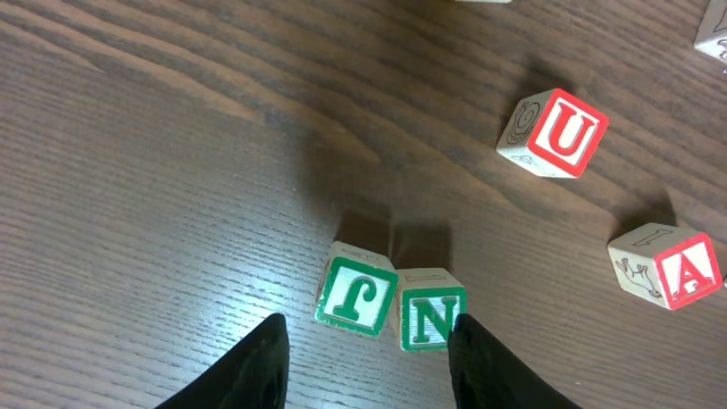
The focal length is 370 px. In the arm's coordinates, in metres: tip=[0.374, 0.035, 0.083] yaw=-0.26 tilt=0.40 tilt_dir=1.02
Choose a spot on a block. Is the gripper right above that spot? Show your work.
Block: pixel (557, 128)
Spot straight below the gripper: (345, 274)
Error right in the picture ≈ 0.092 m
Error up in the picture ≈ 0.063 m
Picture right, in the arm's axes = (cos(yaw), sin(yaw)) = (cos(-0.26), sin(-0.26)) = (0.966, -0.257)
Picture up, in the arm's axes = (-sin(yaw), cos(yaw)) = (0.257, 0.966)
Move = error right × picture right + error up × picture up = 0.092 × (0.966, -0.257) + 0.063 × (0.257, 0.966) = (0.105, 0.037) m
Goal = tip + move = (0.374, 0.035) + (0.105, 0.037) = (0.479, 0.072) m
Distance to move = √(0.105² + 0.037²) = 0.111 m
Lined up (within 0.02 m)? 0.111 ≥ 0.02, so no
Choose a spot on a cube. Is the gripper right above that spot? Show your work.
Cube: pixel (357, 288)
Spot straight below the gripper: (345, 274)
Error right in the picture ≈ 0.005 m
Error up in the picture ≈ -0.006 m
Picture right, in the arm's axes = (cos(yaw), sin(yaw)) = (cos(-0.26), sin(-0.26)) = (0.966, -0.257)
Picture up, in the arm's axes = (-sin(yaw), cos(yaw)) = (0.257, 0.966)
Move = error right × picture right + error up × picture up = 0.005 × (0.966, -0.257) + (-0.006) × (0.257, 0.966) = (0.003, -0.007) m
Goal = tip + move = (0.374, 0.035) + (0.003, -0.007) = (0.377, 0.028) m
Distance to move = √(0.003² + (-0.007)²) = 0.008 m
Lined up (within 0.02 m)? 0.008 < 0.02, so yes
